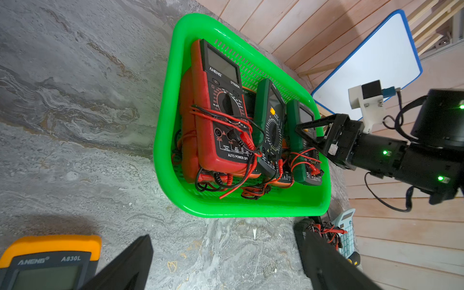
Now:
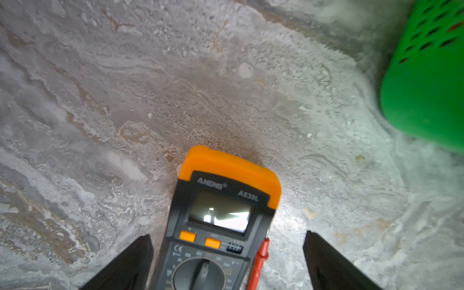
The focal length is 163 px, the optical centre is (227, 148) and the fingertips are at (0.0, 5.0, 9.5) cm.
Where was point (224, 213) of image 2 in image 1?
[48, 281]
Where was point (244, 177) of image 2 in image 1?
[65, 246]
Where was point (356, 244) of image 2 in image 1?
[185, 265]
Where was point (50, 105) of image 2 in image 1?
out of view
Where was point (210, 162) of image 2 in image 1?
[31, 246]
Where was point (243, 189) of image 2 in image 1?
[65, 255]
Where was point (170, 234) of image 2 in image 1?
out of view
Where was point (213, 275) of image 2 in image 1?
out of view
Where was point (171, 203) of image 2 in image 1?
out of view
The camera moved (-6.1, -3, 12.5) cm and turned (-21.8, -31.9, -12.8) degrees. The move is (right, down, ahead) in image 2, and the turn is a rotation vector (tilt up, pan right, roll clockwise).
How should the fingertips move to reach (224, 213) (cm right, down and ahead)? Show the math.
In image 1: (48, 281)
Lens distortion: small, but non-square pixels can throw off triangulation
Estimated depth ≈ 10.5 cm
Right of the camera ≈ -0.2 cm
Down from the camera ≈ 3.9 cm
From the fingertips = (right, down, depth) − fingertips = (-0.2, 3.9, 10.5) − (0.0, 5.0, 9.5) = (-0.2, -1.1, 1.0) cm
Is that point where the fingertips would close? maybe
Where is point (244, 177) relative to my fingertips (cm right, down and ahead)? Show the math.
In image 1: (65, 246)
Lens distortion: small
Without the rotation = (65, 246) rotated by (21.8, 31.9, 12.8) degrees = (191, 143)
Parallax in x = 191 − 244 = -53 px
Pixels from centre = 191 − 227 = -36 px
Depth = (focal length × move right − pixels from centre × move ahead) / parallax = (163 × (-6.1) − (-36) × 12.5) / (-53) = (-994.3 − (-450)) / (-53) = -544.3 / (-53) = 10.3 cm
Right of the camera = (x − centre x) × depth / focal length = (244 − 227) × 10.3 / 163 = 1.1 cm
Down from the camera = (y − centre y) × depth / focal length = (177 − 148) × 10.3 / 163 = 1.8 cm
From the fingertips = (right, down, depth) − fingertips = (1.1, 1.8, 10.3) − (0.0, 5.0, 9.5) = (1.1, -3.2, 0.8) cm
Is that point where the fingertips would close? no
